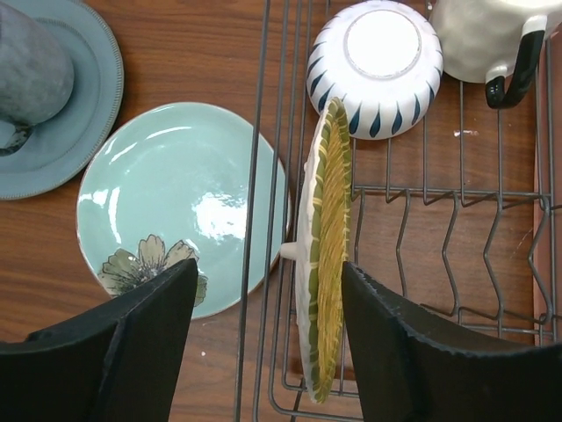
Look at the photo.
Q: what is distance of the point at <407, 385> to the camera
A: That's 0.071 m.
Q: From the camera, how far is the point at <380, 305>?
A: Depth: 0.095 m.
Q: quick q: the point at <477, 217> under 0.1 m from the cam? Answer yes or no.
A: no
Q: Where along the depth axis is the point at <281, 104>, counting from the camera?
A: 0.329 m, roughly.
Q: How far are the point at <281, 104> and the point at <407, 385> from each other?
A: approx 0.295 m
